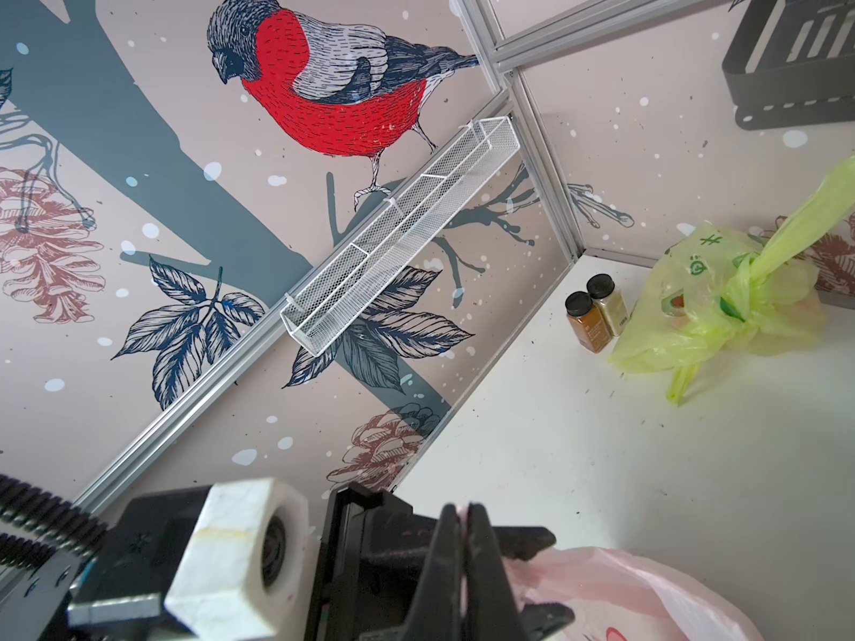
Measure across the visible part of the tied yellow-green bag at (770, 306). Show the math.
True size ≈ 14.8 cm
Endpoints: (735, 231), (790, 349)
Size in the image = √((790 - 735)² + (349 - 231)²) = 130 px
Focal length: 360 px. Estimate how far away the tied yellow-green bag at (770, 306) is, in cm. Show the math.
Distance = focal length × true size / size in the image = 360 × 14.8 / 130 = 41.0 cm
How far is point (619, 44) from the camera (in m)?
0.504
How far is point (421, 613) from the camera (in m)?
0.062
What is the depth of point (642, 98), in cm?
53.7
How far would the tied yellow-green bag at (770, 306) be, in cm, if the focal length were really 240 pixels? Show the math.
Distance = focal length × true size / size in the image = 240 × 14.8 / 130 = 27.3 cm
